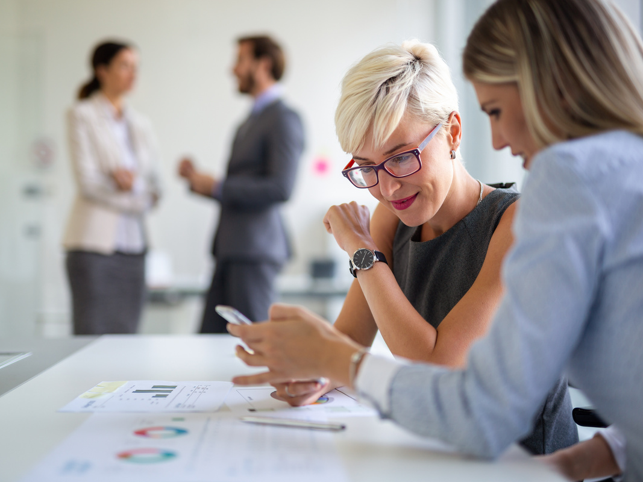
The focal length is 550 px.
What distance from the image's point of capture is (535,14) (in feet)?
2.27

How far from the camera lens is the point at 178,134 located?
16.2 feet

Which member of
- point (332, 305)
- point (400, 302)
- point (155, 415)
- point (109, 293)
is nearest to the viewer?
point (155, 415)

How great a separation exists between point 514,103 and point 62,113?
195 inches

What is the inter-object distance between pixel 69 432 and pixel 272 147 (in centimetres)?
165

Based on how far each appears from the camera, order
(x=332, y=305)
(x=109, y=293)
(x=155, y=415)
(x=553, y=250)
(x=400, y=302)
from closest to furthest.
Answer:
(x=553, y=250), (x=155, y=415), (x=400, y=302), (x=109, y=293), (x=332, y=305)

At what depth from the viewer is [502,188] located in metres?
1.21

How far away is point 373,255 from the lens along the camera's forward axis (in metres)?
1.07

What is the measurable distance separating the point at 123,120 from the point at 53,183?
8.72 feet

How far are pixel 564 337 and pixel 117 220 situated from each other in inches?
87.9

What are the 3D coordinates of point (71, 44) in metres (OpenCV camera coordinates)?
(-2.24, -1.76, 4.91)

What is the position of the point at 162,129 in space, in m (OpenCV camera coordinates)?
(-1.43, -1.00, 4.93)

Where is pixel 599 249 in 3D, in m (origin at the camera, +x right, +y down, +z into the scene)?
(0.28, 0.01, 0.57)

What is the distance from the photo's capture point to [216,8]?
16.3 ft

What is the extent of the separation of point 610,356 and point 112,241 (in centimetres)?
221

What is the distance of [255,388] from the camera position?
98 cm

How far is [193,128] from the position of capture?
495 cm

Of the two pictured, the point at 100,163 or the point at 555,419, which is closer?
the point at 555,419

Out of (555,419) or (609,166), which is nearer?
(609,166)

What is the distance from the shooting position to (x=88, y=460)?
0.63 meters

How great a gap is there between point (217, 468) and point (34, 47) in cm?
397

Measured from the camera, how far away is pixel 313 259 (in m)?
4.39

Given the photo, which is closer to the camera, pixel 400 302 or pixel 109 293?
pixel 400 302
